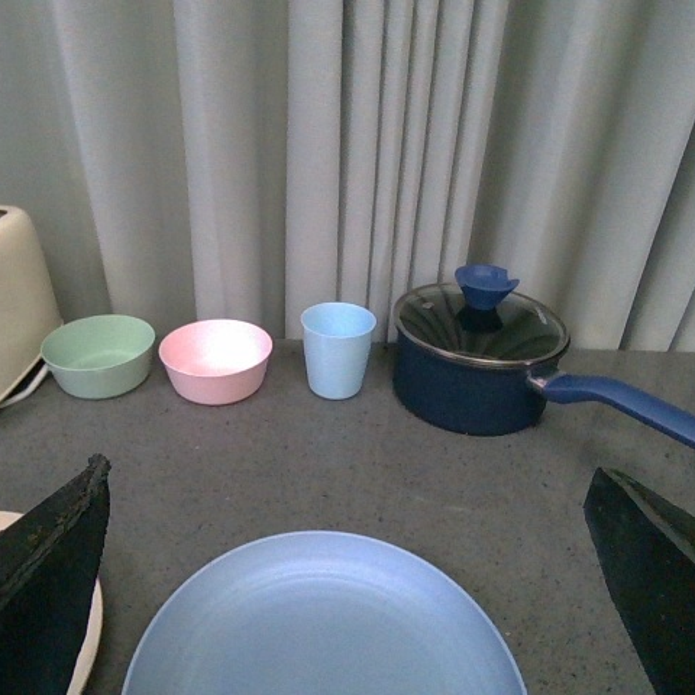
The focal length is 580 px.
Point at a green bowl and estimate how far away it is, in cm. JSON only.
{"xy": [97, 355], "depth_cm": 65.4}
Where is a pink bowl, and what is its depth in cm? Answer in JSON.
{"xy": [216, 358], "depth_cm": 64.4}
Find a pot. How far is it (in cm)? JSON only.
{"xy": [479, 346], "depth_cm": 52.1}
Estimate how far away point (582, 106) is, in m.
0.559
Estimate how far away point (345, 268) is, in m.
0.652
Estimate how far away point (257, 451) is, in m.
0.528
